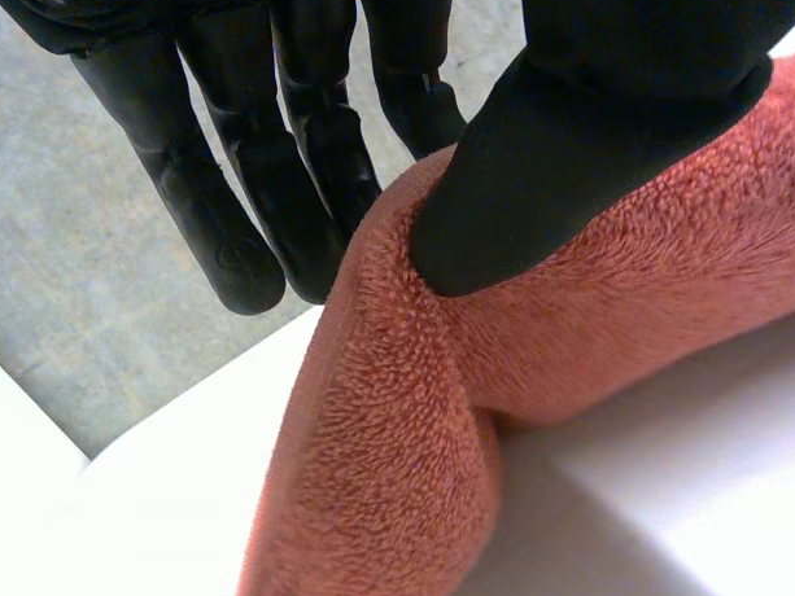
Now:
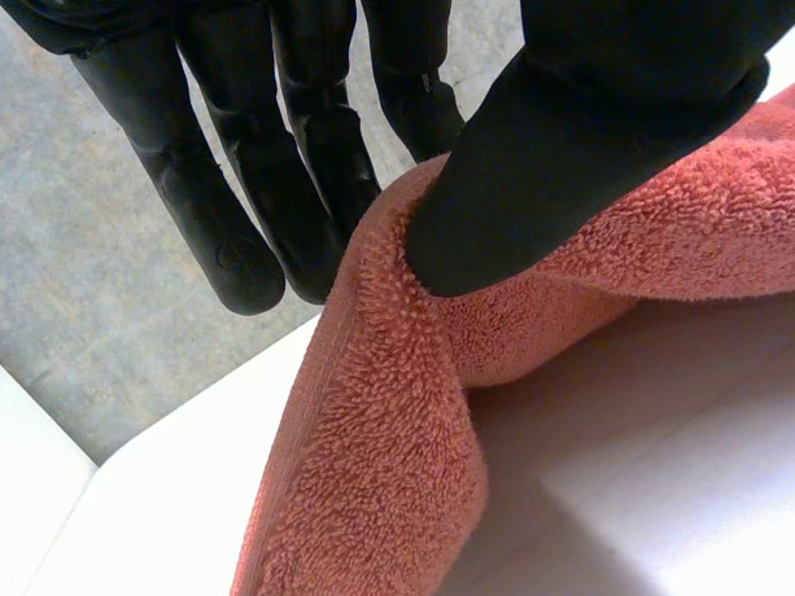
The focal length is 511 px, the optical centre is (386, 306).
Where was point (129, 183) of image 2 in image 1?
[121, 167]
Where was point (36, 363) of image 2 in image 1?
[27, 353]
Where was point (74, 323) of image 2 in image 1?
[66, 312]
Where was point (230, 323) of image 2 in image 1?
[226, 313]
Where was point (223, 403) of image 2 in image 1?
[218, 394]
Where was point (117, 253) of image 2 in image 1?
[109, 240]
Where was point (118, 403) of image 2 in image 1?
[111, 395]
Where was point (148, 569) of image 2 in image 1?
[130, 563]
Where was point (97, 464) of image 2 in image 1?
[90, 458]
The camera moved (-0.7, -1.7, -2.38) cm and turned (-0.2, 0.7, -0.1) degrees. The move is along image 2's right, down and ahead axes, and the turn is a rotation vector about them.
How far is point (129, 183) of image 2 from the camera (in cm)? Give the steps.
In image 1: (121, 167)
Lens distortion: small
With the camera's turn undone = (121, 167) rotated by (0.2, -0.7, 0.1) degrees = (113, 164)
Shift in y = 164 − 183 = -19 px
Pixels from centre = 164 − 306 = -142 px
Depth = (focal length × move down − pixels from centre × move ahead) / shift = (511 × (-1.7) − (-142) × (-2.38)) / (-19) = (-868.7 − 337.96) / (-19) = -1206.66 / (-19) = 63.5 cm
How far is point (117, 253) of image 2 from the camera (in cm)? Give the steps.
In image 1: (109, 240)
Lens distortion: small
With the camera's turn undone = (109, 240) rotated by (0.2, -0.7, 0.1) degrees = (101, 237)
Shift in x = 101 − 117 = -16 px
Pixels from centre = 101 − 386 = -285 px
Depth = (focal length × move right − pixels from centre × move ahead) / shift = (511 × (-0.7) − (-285) × (-2.38)) / (-16) = (-357.7 − 678.3) / (-16) = -1036 / (-16) = 64.8 cm
